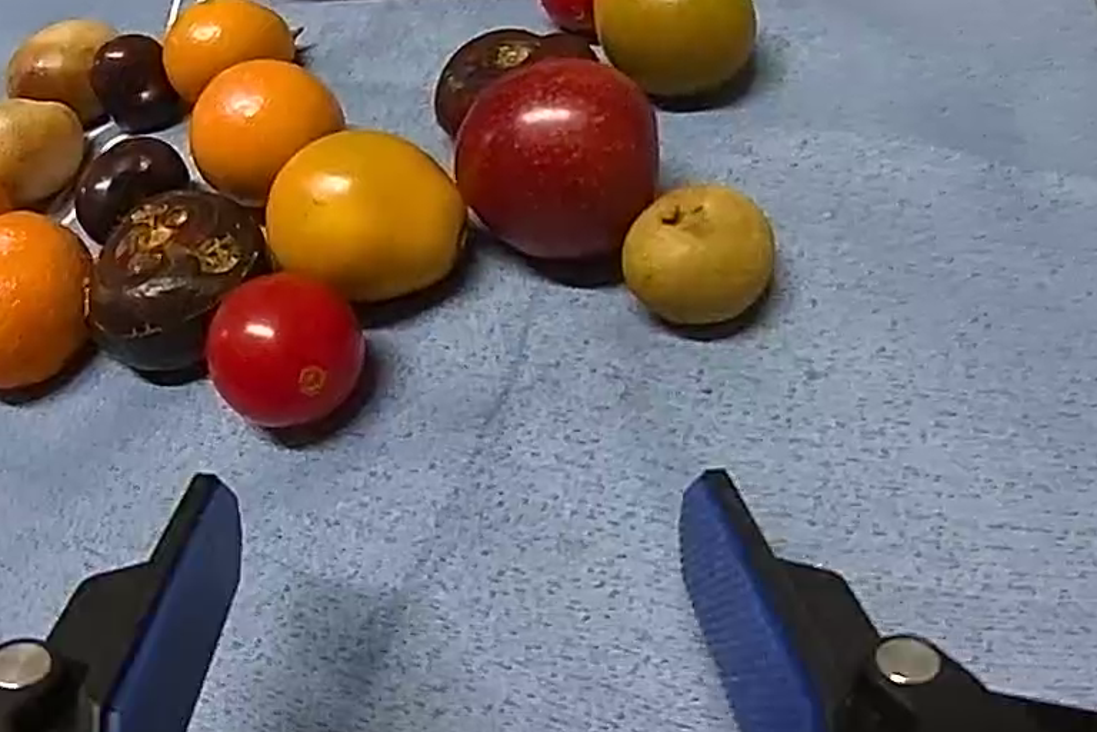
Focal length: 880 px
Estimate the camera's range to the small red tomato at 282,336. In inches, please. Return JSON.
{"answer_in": 6.2}
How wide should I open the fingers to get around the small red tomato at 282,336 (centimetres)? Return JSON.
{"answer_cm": 3.0}
